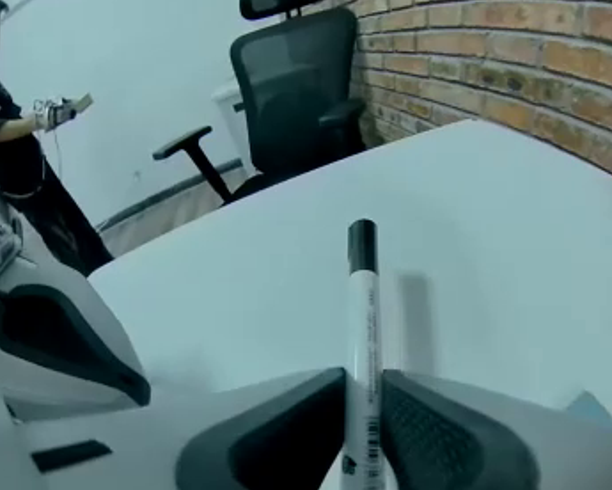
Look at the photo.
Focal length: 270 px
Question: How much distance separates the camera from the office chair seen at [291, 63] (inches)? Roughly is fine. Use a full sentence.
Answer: The distance from the camera to the office chair seen at [291, 63] is 35 in.

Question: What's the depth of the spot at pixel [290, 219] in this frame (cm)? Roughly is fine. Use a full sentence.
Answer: In camera coordinates, the spot at pixel [290, 219] has a depth of 27 cm.

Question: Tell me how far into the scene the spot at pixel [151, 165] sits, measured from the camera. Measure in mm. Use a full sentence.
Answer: The spot at pixel [151, 165] lies at roughly 2258 mm from the camera.

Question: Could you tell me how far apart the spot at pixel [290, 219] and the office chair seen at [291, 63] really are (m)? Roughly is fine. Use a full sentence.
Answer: The spot at pixel [290, 219] and the office chair seen at [291, 63] sit about 0.90 m from each other.

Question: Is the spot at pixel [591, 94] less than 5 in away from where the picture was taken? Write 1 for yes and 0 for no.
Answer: 0

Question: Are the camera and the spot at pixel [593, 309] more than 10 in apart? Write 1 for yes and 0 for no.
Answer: 0

